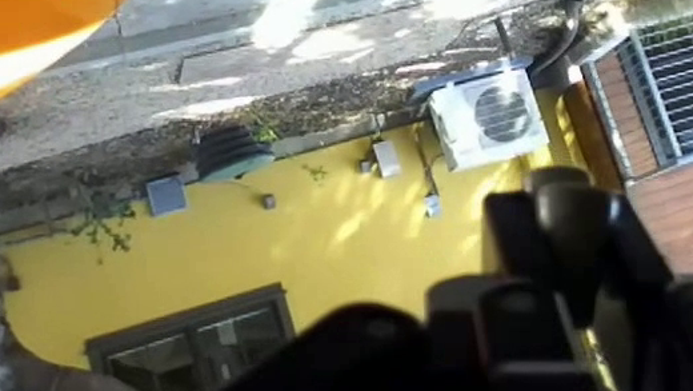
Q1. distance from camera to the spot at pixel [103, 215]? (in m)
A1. 6.775 m

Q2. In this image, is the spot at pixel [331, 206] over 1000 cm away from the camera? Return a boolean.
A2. false

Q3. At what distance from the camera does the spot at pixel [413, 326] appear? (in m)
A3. 0.122 m

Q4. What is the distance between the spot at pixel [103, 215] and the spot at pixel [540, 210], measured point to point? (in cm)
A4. 683.1 cm

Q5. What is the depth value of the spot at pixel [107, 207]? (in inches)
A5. 266.8 in

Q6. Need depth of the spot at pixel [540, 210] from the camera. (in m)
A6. 0.156 m

